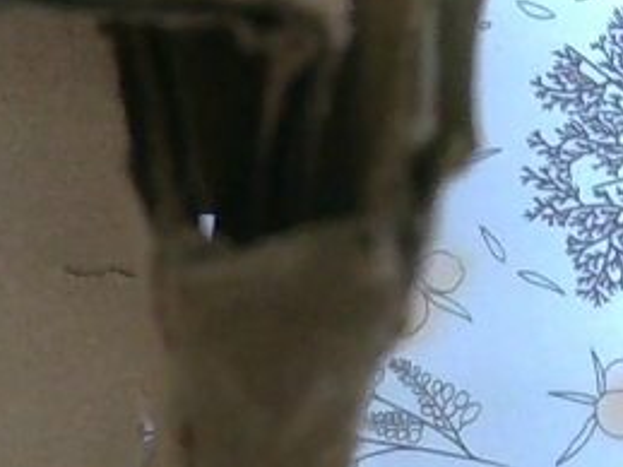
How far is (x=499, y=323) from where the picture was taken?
0.185 meters

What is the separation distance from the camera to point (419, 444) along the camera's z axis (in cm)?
18.1

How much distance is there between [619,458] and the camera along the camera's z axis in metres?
0.188

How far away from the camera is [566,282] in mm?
188

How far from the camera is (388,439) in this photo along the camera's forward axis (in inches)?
7.06

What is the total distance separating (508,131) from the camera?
18.7 cm

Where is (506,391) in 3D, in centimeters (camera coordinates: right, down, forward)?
(3.6, 2.9, 18.4)

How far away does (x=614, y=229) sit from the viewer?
0.190 metres

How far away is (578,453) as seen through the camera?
18.6cm

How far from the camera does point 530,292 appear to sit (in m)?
0.186
